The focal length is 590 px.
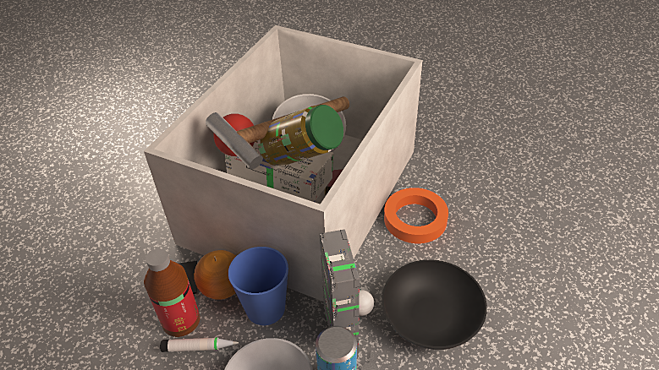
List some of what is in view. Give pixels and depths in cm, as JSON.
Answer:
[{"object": "cup", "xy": [259, 278], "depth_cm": 93.8}, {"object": "box", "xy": [339, 281], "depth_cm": 75.4}, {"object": "bowl", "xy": [434, 304], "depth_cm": 93.4}, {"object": "can", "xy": [337, 362], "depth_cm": 73.2}]

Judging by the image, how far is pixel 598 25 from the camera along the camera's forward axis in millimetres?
1528

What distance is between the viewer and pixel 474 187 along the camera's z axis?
112.0cm

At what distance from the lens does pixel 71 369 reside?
2.889ft

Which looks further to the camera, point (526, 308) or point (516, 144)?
point (516, 144)

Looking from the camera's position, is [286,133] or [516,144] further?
[516,144]

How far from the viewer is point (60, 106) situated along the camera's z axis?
52.60 inches

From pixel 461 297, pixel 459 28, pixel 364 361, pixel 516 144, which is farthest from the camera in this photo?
pixel 459 28

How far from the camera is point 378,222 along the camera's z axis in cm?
106.5

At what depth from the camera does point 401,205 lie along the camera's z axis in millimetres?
1086

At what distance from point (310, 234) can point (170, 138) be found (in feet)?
0.899

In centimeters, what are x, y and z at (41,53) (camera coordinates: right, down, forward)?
(-72.1, -32.9, 149.4)

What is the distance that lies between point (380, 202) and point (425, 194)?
86mm

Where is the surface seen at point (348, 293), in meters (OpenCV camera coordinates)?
(0.025, 0.144, 0.775)

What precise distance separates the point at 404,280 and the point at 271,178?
0.284 m

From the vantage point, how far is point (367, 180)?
94.3cm

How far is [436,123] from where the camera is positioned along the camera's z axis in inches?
49.59

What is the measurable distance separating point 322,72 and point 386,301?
480 mm
